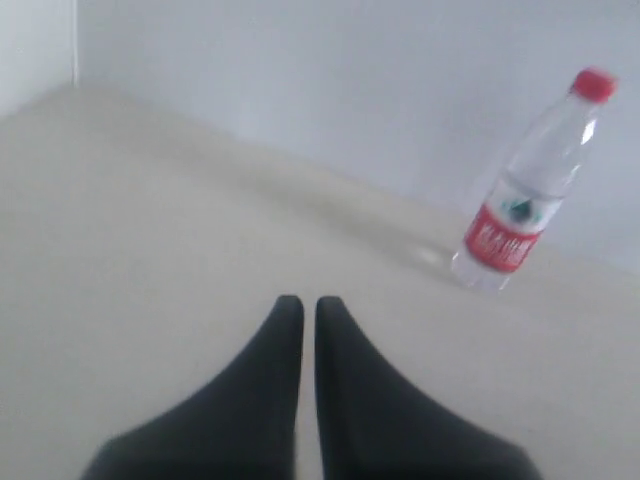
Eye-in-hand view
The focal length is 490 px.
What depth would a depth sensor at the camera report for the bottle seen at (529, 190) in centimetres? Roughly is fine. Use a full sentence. In camera coordinates, the bottle seen at (529, 190) has a depth of 49 cm.
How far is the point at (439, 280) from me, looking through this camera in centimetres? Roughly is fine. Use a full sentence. Along the camera's viewing axis, the point at (439, 280) is 56 cm out.
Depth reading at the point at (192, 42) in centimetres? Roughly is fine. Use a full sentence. The camera sees the point at (192, 42) at a depth of 65 cm.
